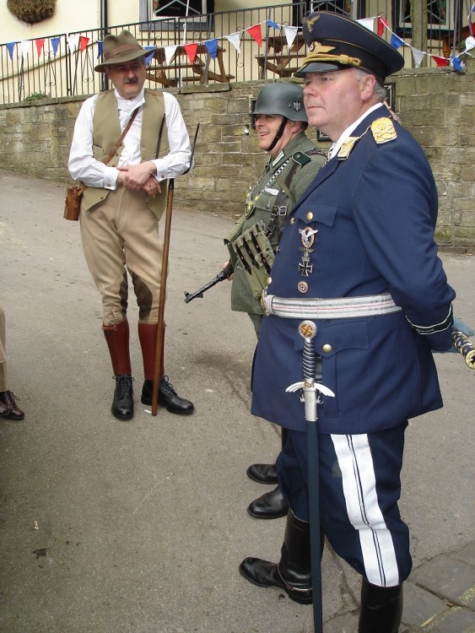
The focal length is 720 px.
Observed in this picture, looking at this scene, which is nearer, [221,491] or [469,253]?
[221,491]

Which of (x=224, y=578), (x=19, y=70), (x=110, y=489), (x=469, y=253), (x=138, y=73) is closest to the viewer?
(x=224, y=578)

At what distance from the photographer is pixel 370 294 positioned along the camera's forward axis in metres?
2.14

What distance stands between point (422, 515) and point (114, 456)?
5.32 feet

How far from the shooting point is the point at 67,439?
402cm

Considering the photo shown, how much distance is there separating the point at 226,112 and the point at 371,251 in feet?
31.6

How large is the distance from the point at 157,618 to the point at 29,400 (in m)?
2.14

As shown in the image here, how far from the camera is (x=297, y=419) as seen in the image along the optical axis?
2287mm

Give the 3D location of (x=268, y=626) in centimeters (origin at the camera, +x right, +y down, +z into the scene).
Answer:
(12, 115, 265)

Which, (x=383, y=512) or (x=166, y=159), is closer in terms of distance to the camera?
(x=383, y=512)

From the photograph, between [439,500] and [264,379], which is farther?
[439,500]

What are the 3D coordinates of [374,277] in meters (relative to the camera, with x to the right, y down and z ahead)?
(0.41, -0.12, 2.13)

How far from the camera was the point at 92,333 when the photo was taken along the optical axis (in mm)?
5770

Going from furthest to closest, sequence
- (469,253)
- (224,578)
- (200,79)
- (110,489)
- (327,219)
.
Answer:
(200,79)
(469,253)
(110,489)
(224,578)
(327,219)

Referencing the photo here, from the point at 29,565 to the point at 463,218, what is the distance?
8.21m

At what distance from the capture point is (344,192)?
2105mm

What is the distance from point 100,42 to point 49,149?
2096mm

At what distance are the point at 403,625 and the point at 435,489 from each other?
3.78 feet

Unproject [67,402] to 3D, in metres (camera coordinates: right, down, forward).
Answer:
(-1.06, 0.54, 4.49)

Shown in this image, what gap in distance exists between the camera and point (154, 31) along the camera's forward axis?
1222 cm

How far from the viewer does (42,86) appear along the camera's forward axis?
15.0 metres

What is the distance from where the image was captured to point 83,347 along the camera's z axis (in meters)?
5.45

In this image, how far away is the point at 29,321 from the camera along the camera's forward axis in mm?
5926
